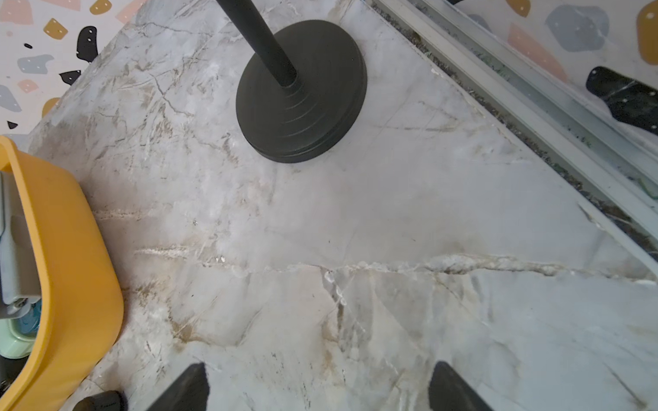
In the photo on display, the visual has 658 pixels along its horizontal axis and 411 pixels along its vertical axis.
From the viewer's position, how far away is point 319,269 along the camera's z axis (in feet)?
0.680

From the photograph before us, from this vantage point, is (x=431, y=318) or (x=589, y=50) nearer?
(x=431, y=318)

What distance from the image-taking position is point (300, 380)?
0.193 metres

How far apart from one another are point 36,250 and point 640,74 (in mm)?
416

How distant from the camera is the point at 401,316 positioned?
0.597 ft

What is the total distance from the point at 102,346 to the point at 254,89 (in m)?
0.237

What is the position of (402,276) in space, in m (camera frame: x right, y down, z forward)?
(0.047, 0.043, 0.187)

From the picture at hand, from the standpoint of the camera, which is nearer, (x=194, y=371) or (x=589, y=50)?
(x=194, y=371)

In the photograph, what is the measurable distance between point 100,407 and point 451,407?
0.275 m

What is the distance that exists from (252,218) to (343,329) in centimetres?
10.8

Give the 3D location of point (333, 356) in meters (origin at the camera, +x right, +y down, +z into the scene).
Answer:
(0.003, 0.093, 0.190)

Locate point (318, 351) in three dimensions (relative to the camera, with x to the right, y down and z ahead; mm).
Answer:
(-7, 92, 194)

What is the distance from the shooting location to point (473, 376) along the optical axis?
16.2cm

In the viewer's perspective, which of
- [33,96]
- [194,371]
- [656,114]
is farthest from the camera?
[33,96]

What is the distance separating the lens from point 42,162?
0.282 meters

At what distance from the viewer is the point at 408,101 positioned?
21.4 cm

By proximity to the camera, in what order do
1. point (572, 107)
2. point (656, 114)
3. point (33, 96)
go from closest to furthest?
point (656, 114) < point (572, 107) < point (33, 96)

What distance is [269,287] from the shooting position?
0.217 metres

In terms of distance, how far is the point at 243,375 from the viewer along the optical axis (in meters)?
0.207

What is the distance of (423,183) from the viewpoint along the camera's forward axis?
197 millimetres

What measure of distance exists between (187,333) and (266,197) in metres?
0.122

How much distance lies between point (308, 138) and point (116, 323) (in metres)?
0.219
